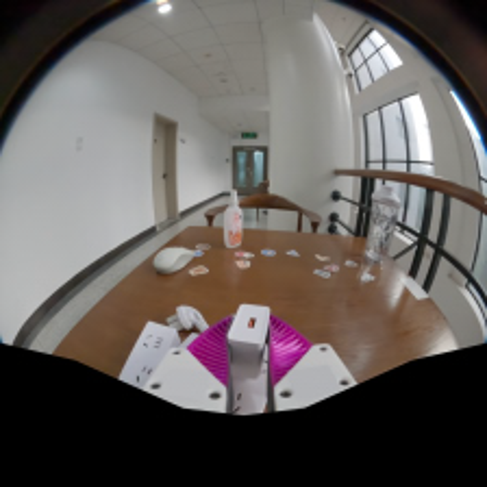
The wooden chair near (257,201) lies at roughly 120 centimeters from the camera.
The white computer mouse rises 4 centimeters from the table.
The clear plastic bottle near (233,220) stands 14 centimeters high.
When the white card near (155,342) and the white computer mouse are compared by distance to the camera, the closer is the white card.
